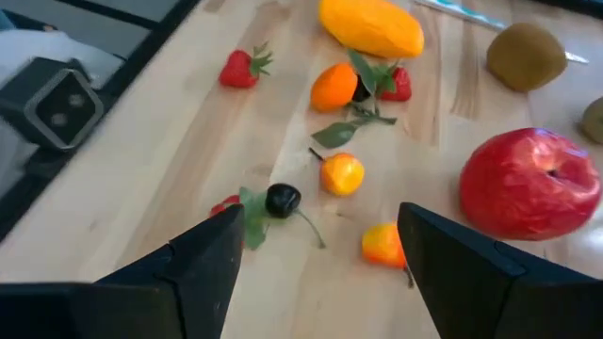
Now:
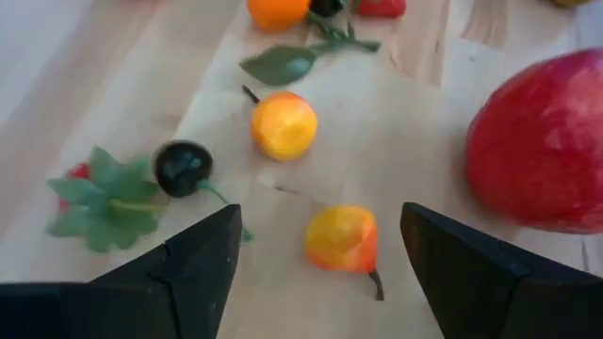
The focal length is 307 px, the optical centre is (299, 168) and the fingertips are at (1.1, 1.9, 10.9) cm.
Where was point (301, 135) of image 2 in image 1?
[356, 179]
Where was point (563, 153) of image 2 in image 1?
[514, 188]
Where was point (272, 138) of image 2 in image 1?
[339, 182]
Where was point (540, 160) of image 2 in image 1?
[501, 193]
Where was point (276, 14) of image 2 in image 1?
[333, 101]
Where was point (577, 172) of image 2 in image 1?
[523, 200]
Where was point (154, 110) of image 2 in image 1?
[253, 163]
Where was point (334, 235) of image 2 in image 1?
[379, 243]
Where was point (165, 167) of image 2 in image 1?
[274, 199]
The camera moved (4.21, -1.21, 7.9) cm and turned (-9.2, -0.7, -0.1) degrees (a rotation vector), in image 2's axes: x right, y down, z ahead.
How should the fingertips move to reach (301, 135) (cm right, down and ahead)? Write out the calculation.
In image 1: (356, 179)
Lens distortion: small
Corrected for the turn = (356, 179) rotated by (9.2, 0.7, 0.1) degrees = (360, 130)
Disparity in x = 360 - 301 = 59 px
Pixels from centre = 360 - 299 = 61 px
Depth = (focal length × move right - pixels from centre × move ahead) / disparity = (307 × 4.21 - 61 × 7.9) / 59 = (1292.47 - 481.9) / 59 = 810.57 / 59 = 13.7 cm
Right of the camera = (x - centre x) × depth / focal length = (301 - 299) × 13.7 / 307 = 0.1 cm
Down from the camera = (y - centre y) × depth / focal length = (135 - 168) × 13.7 / 307 = -1.5 cm
Offset = (right, down, depth) - fingertips = (0.1, -1.5, 13.7) - (1.1, 1.9, 10.9) = (-1.0, -3.4, 2.8) cm
Between the fingers? no
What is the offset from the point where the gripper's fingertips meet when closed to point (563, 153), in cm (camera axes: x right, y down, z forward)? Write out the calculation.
In image 1: (514, 188)
Lens distortion: small
Corrected for the turn = (514, 188) rotated by (9.2, 0.7, 0.1) degrees = (520, 139)
Disparity in x = 520 - 563 = -43 px
Pixels from centre = 520 - 299 = 221 px
Depth = (focal length × move right - pixels from centre × move ahead) / disparity = (307 × 4.21 - 221 × 7.9) / (-43) = (1292.47 - 1745.9) / (-43) = -453.43 / (-43) = 10.5 cm
Right of the camera ≈ 9.2 cm
Down from the camera ≈ -0.5 cm
Offset = (right, down, depth) - fingertips = (9.2, -0.5, 10.5) - (1.1, 1.9, 10.9) = (8.1, -2.4, -0.4) cm
Between the fingers? no
